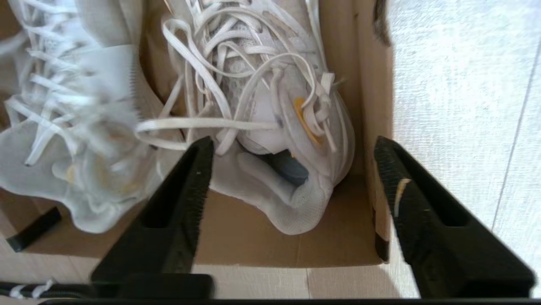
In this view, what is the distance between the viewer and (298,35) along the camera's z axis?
22.5cm

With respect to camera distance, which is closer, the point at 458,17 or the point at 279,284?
the point at 458,17

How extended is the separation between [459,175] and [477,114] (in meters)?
0.062

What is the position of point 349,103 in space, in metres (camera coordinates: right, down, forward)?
(0.071, -0.046, 0.250)

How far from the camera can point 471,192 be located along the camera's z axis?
0.886 feet

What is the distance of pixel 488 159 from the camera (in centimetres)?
25.4

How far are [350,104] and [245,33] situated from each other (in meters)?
0.112

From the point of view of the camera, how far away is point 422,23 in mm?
220

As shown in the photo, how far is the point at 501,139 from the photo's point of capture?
24.5 cm

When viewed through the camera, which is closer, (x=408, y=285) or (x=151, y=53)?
(x=151, y=53)

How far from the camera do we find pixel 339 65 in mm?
239

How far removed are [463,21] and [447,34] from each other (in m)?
0.013

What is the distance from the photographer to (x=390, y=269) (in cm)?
32.9

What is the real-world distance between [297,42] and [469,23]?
13.7 cm

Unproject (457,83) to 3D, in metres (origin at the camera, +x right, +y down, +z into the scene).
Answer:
(0.161, -0.060, 0.234)

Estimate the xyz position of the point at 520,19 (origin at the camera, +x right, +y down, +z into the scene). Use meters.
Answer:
(0.192, -0.103, 0.208)

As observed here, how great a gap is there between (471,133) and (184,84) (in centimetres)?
26.6

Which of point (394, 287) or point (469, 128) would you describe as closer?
point (469, 128)

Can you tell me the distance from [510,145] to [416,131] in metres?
0.082

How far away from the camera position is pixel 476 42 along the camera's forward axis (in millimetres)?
219

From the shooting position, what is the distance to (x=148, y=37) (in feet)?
0.786
